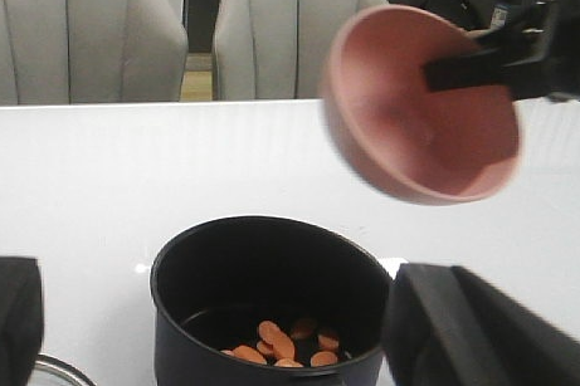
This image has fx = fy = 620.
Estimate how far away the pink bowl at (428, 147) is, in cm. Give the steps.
Physical size ~ 13.7 cm
Opposite edges: (356, 15), (475, 199)
Size in the image = sqrt((475 - 356)**2 + (199 - 15)**2) = 219 px
Distance = focal length * physical size / size in the image = 620 * 13.7 / 219 = 38.8 cm
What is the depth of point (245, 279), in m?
0.52
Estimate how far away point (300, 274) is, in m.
0.50
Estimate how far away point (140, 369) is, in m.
0.46
